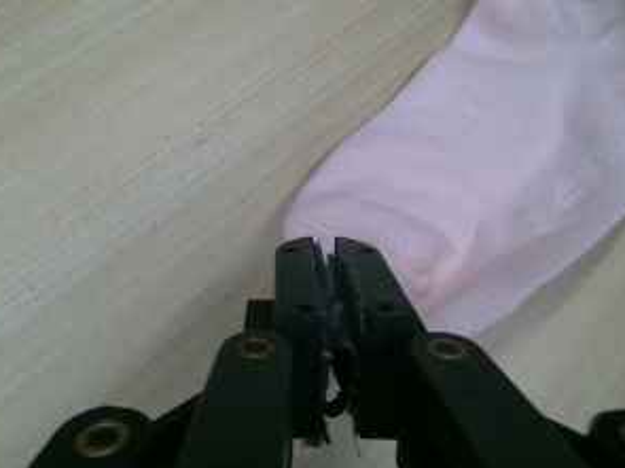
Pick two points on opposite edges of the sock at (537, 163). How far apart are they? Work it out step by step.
Physical span ~ 7.5 cm
Edge pixels: (431, 61), (607, 230)
Apparent span = sqrt((607 - 431)**2 + (230 - 61)**2) = 244 px
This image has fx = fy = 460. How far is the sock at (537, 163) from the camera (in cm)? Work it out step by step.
Depth = focal length * physical span / apparent span = 460 * 7.5 / 244 = 14.1 cm
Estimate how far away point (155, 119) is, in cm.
13.7
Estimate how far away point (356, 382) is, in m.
0.079
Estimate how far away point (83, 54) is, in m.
0.141
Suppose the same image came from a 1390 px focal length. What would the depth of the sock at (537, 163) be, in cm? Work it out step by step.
Depth = focal length * physical span / apparent span = 1390 * 7.5 / 244 = 42.7 cm
